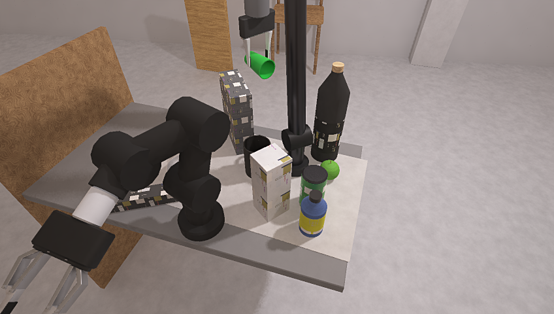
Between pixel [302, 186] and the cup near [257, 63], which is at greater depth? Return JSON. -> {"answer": "cup near [257, 63]"}
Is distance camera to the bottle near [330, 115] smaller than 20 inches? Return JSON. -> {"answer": false}
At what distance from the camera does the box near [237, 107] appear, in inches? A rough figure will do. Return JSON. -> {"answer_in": 33}
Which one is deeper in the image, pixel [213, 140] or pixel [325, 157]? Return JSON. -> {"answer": "pixel [325, 157]"}
